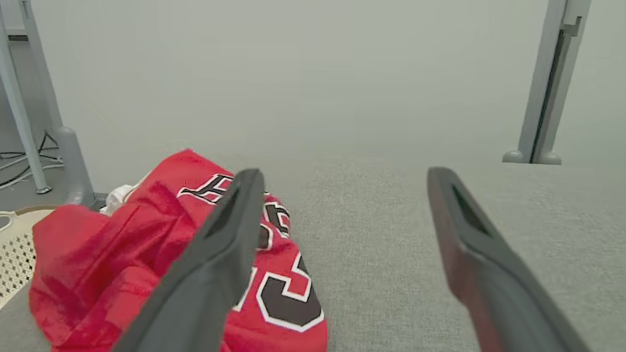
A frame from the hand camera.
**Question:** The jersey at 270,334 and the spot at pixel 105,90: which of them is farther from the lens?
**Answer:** I'd go with the spot at pixel 105,90.

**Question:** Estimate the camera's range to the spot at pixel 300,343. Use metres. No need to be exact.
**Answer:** It's about 0.24 metres away.

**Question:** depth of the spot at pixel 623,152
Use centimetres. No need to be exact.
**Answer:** About 76 centimetres.

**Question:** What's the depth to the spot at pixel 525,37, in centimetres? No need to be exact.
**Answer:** Roughly 70 centimetres.

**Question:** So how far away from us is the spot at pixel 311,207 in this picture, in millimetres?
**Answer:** Estimated at 407 millimetres.

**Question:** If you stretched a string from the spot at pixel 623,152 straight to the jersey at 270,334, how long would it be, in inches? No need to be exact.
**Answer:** Looks like 33 inches.

